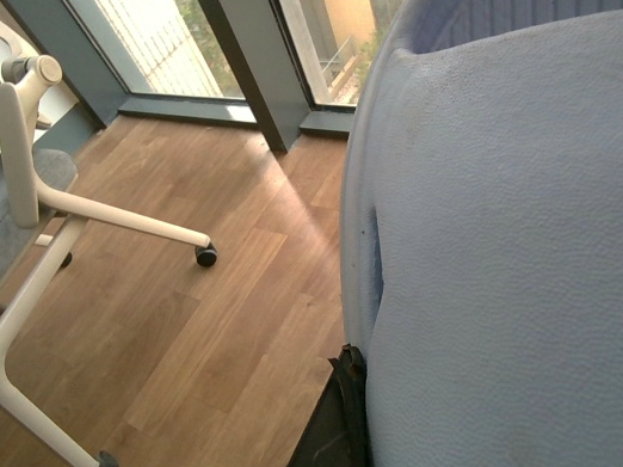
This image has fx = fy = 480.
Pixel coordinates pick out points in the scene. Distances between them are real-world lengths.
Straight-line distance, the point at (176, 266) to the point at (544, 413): 45.0 inches.
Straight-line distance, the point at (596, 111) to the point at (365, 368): 2.1 inches.
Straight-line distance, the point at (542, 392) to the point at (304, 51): 50.9 inches.
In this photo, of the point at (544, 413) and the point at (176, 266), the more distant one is the point at (176, 266).
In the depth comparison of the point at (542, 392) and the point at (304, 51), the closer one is the point at (542, 392).
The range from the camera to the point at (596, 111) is 2.7 inches.
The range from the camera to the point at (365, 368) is 3.1 inches.
